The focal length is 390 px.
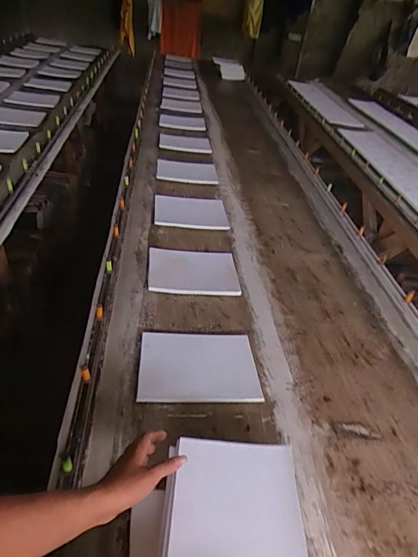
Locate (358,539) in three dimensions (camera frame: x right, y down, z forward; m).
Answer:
(0.253, 0.442, 0.656)

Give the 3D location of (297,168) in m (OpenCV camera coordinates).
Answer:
(0.419, -0.520, 1.836)

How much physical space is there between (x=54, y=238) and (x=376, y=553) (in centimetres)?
173.3

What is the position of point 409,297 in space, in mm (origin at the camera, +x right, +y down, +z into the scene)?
(578, 55, 1117)

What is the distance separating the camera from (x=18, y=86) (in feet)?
6.590

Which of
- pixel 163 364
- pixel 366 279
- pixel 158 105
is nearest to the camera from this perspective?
pixel 163 364

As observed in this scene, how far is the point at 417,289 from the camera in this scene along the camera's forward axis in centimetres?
179.0

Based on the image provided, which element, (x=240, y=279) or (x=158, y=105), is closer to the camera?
(x=240, y=279)

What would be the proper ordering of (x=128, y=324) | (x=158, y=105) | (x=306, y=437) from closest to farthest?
(x=306, y=437) < (x=128, y=324) < (x=158, y=105)

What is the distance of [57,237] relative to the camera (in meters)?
1.885

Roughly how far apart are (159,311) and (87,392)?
30.4 cm

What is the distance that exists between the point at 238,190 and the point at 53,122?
0.911 meters

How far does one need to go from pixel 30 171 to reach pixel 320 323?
112.5cm

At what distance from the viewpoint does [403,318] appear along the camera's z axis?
109.6 centimetres

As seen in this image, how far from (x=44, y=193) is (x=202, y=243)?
1.153 metres

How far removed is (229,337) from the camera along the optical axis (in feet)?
3.180

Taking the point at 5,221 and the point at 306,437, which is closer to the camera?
the point at 306,437

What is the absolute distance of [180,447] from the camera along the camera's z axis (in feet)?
2.141

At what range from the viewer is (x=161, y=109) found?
2.189m

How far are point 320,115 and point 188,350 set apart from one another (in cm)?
214.0

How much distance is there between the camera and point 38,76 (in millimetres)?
2077

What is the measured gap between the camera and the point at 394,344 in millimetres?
1024

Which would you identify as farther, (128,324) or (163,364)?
(128,324)
